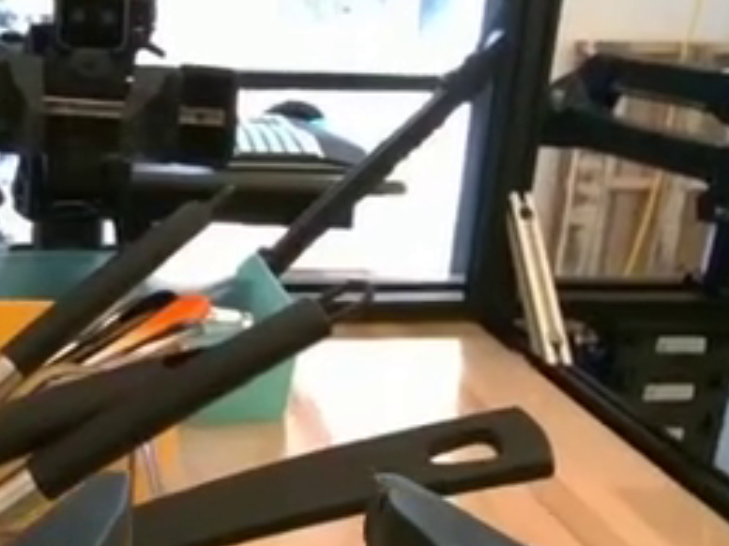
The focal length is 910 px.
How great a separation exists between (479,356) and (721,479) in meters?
0.23

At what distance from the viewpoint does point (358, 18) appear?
3.53 m

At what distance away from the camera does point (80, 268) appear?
0.66 metres

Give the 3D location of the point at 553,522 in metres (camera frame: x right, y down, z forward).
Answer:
(0.098, 0.134, 0.510)

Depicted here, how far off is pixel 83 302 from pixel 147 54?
283 millimetres

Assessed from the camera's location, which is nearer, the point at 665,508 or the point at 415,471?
the point at 415,471

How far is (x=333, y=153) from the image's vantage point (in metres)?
1.17

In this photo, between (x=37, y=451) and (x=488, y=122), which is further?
(x=488, y=122)

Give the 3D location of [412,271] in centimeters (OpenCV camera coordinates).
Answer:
(4.0, 0.0, 89.7)

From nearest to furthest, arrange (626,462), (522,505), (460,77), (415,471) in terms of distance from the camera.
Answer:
(415,471) < (522,505) < (626,462) < (460,77)

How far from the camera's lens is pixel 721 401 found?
91.4 cm

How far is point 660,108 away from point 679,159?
0.304 feet

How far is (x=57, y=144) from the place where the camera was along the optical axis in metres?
0.57

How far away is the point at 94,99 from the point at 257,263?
0.19 m

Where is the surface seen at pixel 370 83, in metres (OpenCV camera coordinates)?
(-0.002, -0.708, 3.593)

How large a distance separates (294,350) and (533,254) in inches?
19.90

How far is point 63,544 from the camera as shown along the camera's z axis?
77mm

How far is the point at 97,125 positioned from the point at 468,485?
1.332ft

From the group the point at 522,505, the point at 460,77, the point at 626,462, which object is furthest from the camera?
the point at 460,77

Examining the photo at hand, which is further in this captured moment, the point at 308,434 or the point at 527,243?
the point at 527,243

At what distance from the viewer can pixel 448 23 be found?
3.64 m

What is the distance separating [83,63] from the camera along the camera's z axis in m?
0.57

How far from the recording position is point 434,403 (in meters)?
0.65
